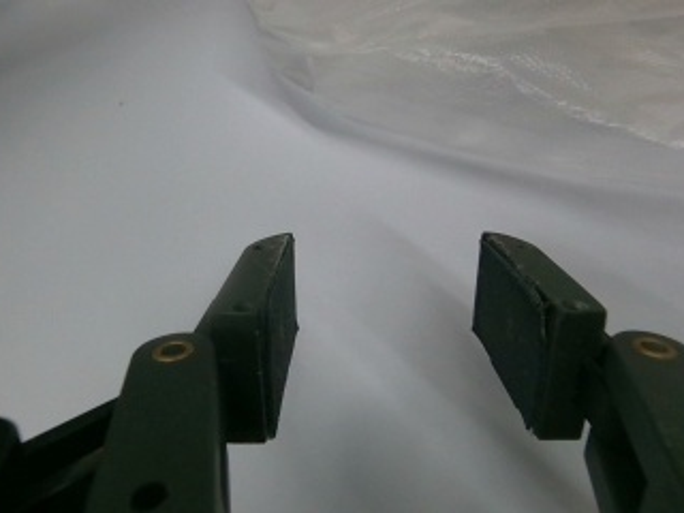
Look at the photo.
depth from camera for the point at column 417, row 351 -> In camera coordinates, the point at column 417, row 351 has a depth of 5.1 in.
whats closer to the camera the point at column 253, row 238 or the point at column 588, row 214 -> Between the point at column 588, row 214 and the point at column 253, row 238, the nearer to the camera turns out to be the point at column 588, row 214.
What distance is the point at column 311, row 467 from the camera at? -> The point at column 311, row 467 sits 4.9 in from the camera.
